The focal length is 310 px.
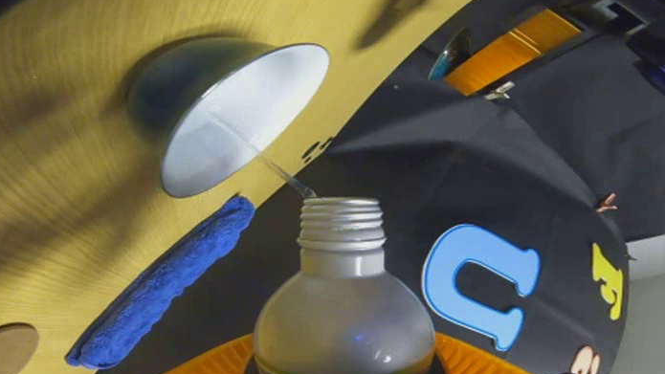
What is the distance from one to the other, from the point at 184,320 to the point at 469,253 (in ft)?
1.85

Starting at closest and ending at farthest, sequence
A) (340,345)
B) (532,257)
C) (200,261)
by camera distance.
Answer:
(340,345)
(200,261)
(532,257)

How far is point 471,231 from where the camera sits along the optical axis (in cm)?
57.8

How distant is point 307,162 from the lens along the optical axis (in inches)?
24.61

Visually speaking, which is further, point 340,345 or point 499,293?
point 499,293

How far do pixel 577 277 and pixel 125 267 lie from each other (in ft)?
2.91

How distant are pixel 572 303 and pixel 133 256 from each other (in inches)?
33.91

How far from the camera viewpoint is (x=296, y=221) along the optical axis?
1.915 ft

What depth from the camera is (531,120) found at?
22.10 inches

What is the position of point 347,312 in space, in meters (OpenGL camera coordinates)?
(0.005, -0.045, -0.088)

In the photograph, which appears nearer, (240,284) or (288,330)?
(288,330)

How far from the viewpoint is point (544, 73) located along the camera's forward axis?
0.55 meters

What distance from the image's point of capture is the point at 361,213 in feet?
0.33

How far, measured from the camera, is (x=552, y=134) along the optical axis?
0.55m

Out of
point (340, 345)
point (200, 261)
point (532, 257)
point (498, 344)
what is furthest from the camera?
point (532, 257)

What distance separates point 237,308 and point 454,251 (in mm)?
425

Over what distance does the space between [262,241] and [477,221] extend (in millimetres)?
444

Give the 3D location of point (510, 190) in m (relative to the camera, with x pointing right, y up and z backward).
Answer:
(0.393, 0.000, -0.594)

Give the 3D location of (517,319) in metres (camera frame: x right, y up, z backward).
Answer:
(0.394, -0.309, -0.503)

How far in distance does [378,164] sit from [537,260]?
0.45 m

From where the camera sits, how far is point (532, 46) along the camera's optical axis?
0.478ft

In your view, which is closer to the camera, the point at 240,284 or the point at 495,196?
the point at 240,284

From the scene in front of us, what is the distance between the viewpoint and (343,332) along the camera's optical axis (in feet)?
0.27
